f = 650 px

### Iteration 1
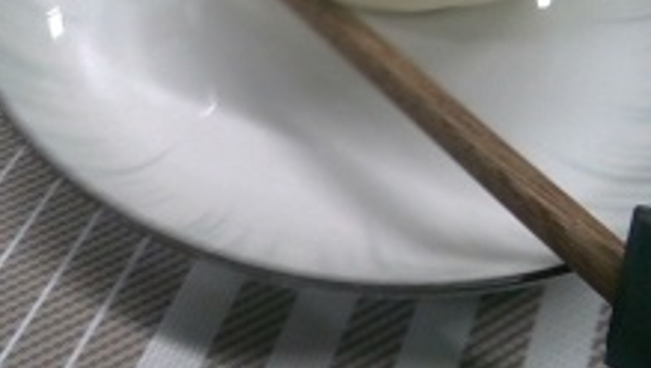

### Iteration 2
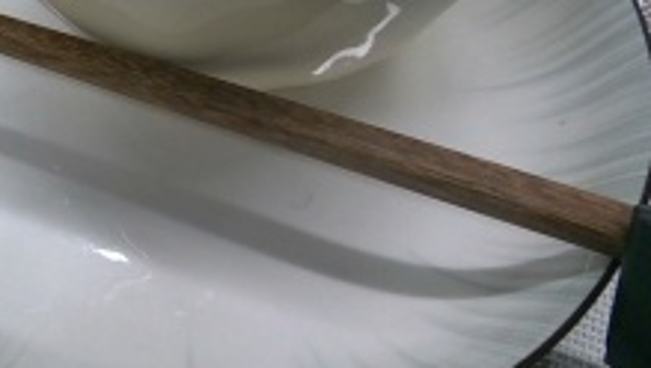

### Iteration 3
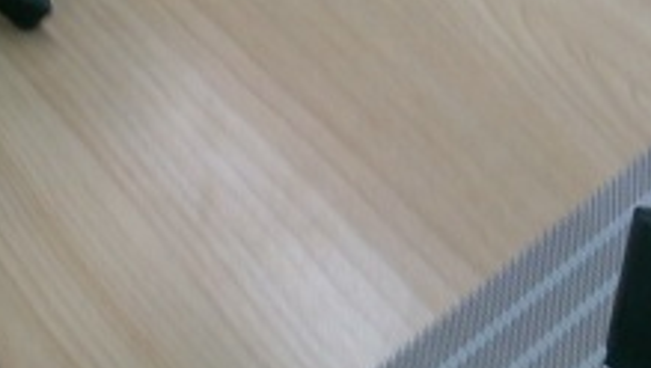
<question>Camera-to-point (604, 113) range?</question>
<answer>approx. 0.259 m</answer>
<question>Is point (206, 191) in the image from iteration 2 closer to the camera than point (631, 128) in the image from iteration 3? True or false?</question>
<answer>true</answer>
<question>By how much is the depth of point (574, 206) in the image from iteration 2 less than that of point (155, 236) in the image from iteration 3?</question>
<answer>0.121 m</answer>
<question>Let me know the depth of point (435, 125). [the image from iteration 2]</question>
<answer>approx. 0.142 m</answer>
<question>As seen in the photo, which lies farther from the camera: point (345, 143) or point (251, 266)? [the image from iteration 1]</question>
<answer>point (345, 143)</answer>
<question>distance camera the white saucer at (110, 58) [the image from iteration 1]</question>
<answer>approx. 0.149 m</answer>
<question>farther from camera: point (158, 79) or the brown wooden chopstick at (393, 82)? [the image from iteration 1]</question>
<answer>point (158, 79)</answer>
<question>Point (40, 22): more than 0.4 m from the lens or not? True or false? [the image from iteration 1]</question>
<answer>false</answer>
